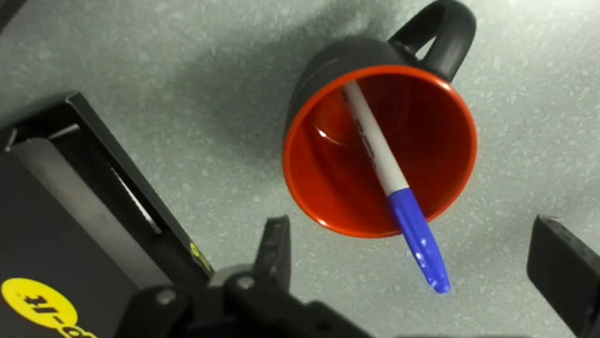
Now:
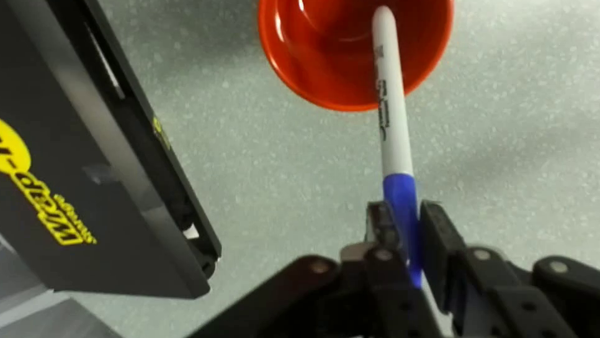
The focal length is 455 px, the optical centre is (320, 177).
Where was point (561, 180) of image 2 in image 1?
out of view
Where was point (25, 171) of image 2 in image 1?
[72, 325]
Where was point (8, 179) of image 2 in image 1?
[56, 332]
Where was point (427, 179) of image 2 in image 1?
[472, 250]
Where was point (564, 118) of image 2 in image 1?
out of view
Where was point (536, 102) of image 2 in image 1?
[569, 161]
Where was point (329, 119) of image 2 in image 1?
hidden
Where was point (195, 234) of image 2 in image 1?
out of view
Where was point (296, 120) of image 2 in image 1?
hidden
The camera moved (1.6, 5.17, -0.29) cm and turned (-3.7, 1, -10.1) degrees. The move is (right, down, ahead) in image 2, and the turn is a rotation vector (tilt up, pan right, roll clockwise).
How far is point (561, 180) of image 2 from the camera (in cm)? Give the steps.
Match in image 1: out of view, so can't triangulate
Depth ≈ 36.0 cm
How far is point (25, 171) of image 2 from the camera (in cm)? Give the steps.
Match in image 1: (72, 325)
Lens distortion: small
With the camera's turn undone = (72, 325) rotated by (3.7, -1, 10.1) degrees = (46, 249)
Disparity in y = 249 - 171 = 78 px
Pixels from centre = 249 - 177 = 72 px
Depth = (focal length × move down - pixels from centre × move ahead) / disparity = (455 × 5.17 - 72 × (-0.29)) / 78 = (2352.35 - (-20.88)) / 78 = 2373.23 / 78 = 30.4 cm
